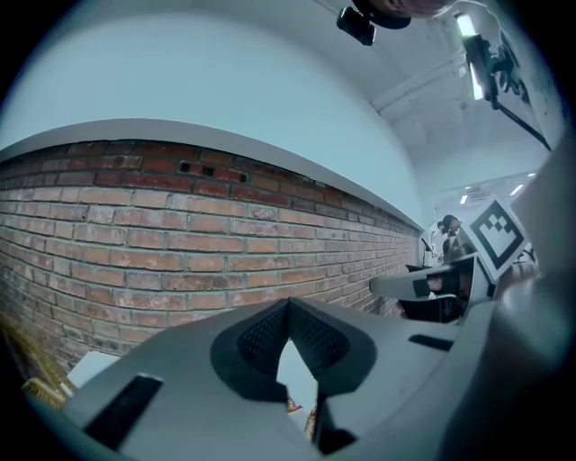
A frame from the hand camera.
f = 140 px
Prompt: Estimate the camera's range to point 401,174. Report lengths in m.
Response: 1.128 m

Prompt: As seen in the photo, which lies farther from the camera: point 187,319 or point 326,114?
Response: Point 326,114

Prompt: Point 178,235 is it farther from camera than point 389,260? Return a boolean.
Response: False

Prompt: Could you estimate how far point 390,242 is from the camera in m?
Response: 1.075 m

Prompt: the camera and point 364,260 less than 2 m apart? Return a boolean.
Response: True

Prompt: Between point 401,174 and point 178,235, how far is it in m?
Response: 1.830 m

